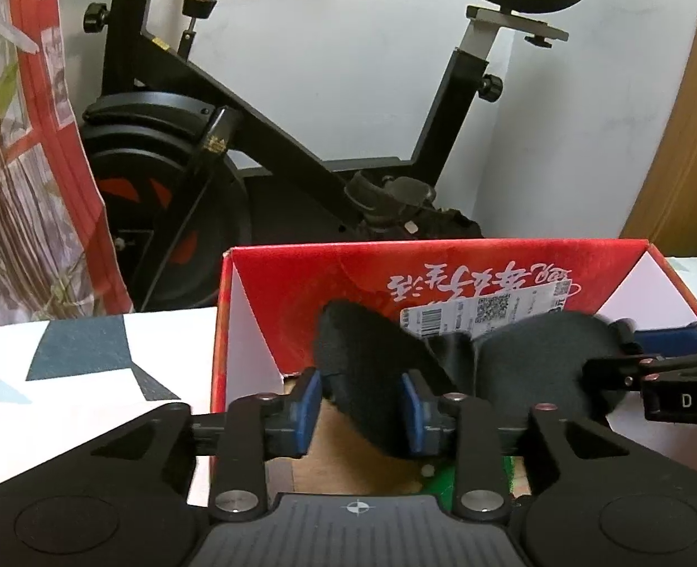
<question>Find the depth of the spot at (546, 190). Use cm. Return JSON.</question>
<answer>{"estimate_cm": 85.3}</answer>
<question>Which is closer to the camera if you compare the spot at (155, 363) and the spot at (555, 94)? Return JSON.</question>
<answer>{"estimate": "spot at (155, 363)"}</answer>
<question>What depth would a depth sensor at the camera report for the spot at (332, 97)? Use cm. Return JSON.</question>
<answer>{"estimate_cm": 91.9}</answer>
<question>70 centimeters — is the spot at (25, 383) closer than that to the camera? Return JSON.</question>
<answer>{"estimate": true}</answer>
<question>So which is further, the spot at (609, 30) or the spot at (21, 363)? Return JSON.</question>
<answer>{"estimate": "spot at (609, 30)"}</answer>
